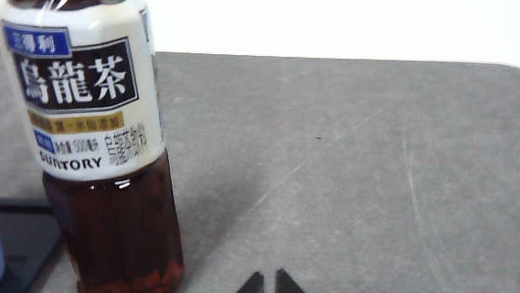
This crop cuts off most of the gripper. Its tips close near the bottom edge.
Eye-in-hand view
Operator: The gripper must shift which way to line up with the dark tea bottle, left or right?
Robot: left
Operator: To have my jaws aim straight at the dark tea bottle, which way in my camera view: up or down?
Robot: up
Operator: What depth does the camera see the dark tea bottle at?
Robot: 18.0 centimetres
